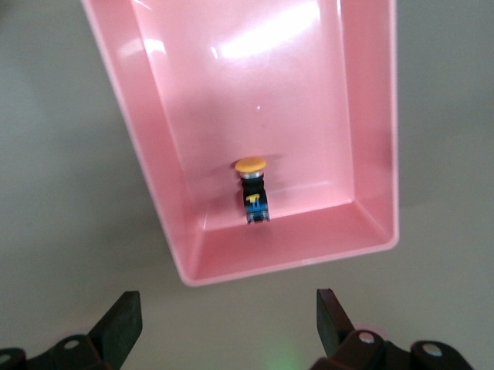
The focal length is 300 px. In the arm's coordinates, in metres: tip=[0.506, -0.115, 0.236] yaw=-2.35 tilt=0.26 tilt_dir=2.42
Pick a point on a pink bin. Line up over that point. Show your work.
Pink bin: at (221, 81)
Where the gripper would land: (235, 169)
Gap right in the image ~ -0.014 m
Gap up in the image ~ 0.103 m
Image right, in the arm's axes = (cos(yaw), sin(yaw)) = (cos(-2.35), sin(-2.35)) = (-0.703, -0.711)
Image up, in the arm's axes = (-sin(yaw), cos(yaw)) = (0.711, -0.703)
Move = gap right * image right + gap up * image up = -0.014 * (-0.703, -0.711) + 0.103 * (0.711, -0.703) = (0.083, -0.062) m
New position = tip + move = (0.506, -0.115) + (0.083, -0.062) = (0.589, -0.177) m
Distance to move = sqrt(0.083**2 + (-0.062)**2) = 0.104 m
Lined up already (within 0.02 m)? 0.104 >= 0.02, so no
